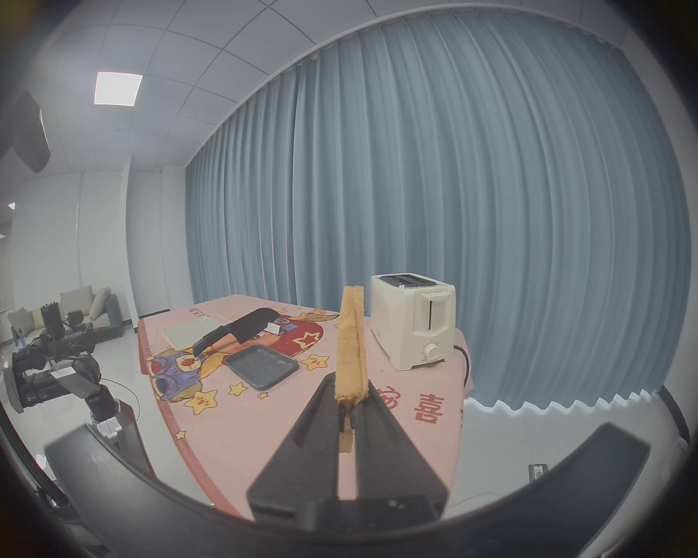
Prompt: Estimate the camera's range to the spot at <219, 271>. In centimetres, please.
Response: The spot at <219, 271> sits about 218 centimetres away.

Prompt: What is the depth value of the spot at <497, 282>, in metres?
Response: 0.81 metres from the camera.

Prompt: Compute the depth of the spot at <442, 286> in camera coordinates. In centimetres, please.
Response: Roughly 34 centimetres from the viewpoint.

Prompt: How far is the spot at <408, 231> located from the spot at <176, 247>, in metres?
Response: My estimate is 3.92 metres.

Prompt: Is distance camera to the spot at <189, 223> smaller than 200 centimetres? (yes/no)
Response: no

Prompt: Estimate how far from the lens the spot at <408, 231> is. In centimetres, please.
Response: Looks like 98 centimetres.

